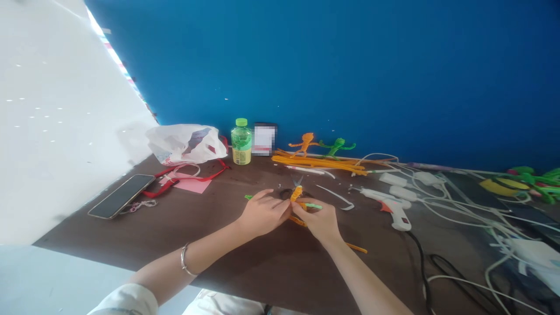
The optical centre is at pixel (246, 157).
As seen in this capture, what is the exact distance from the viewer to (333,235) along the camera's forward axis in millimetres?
250

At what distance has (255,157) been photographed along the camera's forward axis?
540 millimetres

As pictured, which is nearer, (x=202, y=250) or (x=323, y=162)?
(x=202, y=250)

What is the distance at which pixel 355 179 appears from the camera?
1.458ft

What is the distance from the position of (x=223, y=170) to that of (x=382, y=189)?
0.485 metres

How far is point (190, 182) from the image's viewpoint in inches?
16.76

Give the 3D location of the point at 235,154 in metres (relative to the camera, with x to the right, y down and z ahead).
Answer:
(-0.035, -0.012, 0.452)

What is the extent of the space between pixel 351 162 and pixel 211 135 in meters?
0.495

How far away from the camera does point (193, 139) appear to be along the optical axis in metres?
0.538

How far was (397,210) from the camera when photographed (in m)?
0.344

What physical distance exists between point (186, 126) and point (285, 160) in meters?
0.359

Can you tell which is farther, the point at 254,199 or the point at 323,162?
the point at 323,162

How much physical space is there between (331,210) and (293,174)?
206 mm

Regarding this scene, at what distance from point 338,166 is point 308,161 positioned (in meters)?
0.096

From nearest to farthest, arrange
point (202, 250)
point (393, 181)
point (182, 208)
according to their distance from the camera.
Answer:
point (202, 250)
point (182, 208)
point (393, 181)

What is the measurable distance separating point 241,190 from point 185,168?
0.721ft

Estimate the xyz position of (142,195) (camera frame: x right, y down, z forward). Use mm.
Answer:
(-287, 140, 384)

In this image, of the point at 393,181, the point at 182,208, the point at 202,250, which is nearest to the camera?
the point at 202,250

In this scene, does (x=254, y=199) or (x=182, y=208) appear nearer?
(x=254, y=199)

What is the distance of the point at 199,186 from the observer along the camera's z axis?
414mm

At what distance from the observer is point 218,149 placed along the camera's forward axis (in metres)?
0.362

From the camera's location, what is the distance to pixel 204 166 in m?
0.484

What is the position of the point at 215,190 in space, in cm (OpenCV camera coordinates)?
(-9.0, 12.7, 40.4)
